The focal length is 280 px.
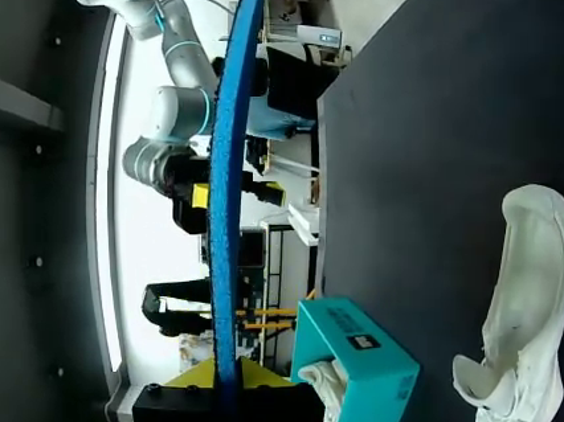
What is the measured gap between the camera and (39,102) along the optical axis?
184.5 cm

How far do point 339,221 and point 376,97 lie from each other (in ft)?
1.263

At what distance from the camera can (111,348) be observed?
2.500 m

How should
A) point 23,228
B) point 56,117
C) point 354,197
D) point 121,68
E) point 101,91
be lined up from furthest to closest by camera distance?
point 121,68
point 101,91
point 56,117
point 23,228
point 354,197

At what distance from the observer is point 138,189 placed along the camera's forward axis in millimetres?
2925

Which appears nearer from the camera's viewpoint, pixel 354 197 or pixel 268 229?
pixel 354 197

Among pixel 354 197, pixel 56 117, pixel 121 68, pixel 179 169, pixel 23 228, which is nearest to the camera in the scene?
pixel 179 169

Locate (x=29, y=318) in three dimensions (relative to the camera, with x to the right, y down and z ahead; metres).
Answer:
(-2.612, 1.051, 1.874)

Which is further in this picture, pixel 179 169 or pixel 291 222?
pixel 291 222

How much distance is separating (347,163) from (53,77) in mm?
3598

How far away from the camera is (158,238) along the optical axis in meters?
2.962

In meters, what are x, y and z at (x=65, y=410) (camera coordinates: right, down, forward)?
(-2.605, 2.443, 2.001)

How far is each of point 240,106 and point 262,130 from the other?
2.132m

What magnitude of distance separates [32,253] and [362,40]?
3918 mm

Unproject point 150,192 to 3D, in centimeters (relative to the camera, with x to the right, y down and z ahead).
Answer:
(-148.3, -24.4, 294.3)

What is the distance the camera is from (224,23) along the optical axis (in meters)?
3.035

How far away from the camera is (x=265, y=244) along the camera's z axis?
2.706 meters

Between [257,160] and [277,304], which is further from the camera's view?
[277,304]

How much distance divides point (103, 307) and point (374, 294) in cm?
298.0

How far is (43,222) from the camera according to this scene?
2376mm

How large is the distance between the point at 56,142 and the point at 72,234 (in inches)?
45.36

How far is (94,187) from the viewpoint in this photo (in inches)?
98.69

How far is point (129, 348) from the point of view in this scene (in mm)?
2932
